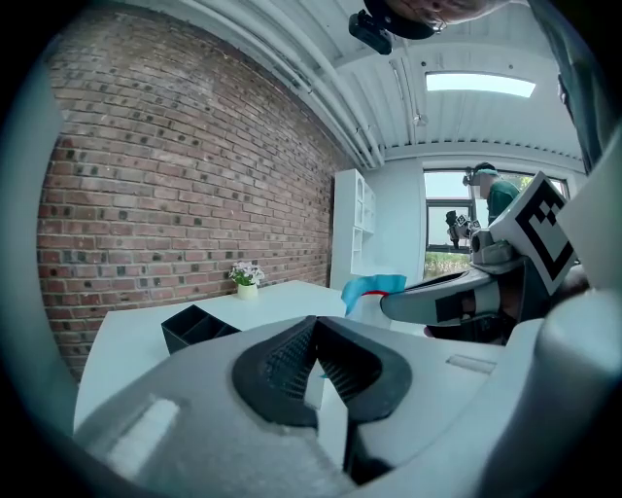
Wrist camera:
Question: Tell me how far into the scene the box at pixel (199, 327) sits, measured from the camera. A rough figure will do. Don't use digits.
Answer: Twenty-nine centimetres.

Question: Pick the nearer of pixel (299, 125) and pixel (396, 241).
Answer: Pixel (299, 125).

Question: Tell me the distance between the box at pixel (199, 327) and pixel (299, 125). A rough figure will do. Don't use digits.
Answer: One hundred fifty-nine centimetres.

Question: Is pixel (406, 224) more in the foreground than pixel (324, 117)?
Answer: No.

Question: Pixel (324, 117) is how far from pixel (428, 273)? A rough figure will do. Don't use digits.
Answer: Three hundred centimetres.

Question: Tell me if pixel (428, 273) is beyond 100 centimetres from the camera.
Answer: Yes.

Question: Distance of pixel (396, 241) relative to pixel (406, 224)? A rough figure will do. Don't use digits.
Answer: Thirty-five centimetres.

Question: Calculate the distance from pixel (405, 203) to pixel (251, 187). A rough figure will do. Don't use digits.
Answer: Two hundred forty-two centimetres.

